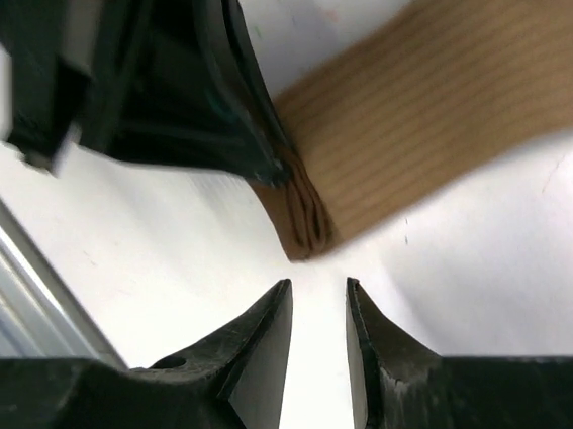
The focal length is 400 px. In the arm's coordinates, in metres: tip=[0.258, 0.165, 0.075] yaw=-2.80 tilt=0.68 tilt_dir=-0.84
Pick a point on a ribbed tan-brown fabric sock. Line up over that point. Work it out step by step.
Ribbed tan-brown fabric sock: at (463, 80)
Going straight down, the gripper lands at: (358, 245)
Offset right in the image ≈ 0.047 m
Offset up in the image ≈ 0.080 m
Image right, in the arm's axes = (cos(yaw), sin(yaw)) = (cos(-2.80), sin(-2.80)) = (-0.942, -0.335)
Image up, in the arm's axes = (-sin(yaw), cos(yaw)) = (0.335, -0.942)
Move = offset right × image right + offset up × image up = 0.047 × (-0.942, -0.335) + 0.080 × (0.335, -0.942) = (-0.017, -0.091) m
New position = tip + move = (0.258, 0.165) + (-0.017, -0.091) = (0.241, 0.074) m
Distance to move = √((-0.017)² + (-0.091)²) = 0.093 m
Already lined up (within 0.02 m)? 0.093 ≥ 0.02, so no
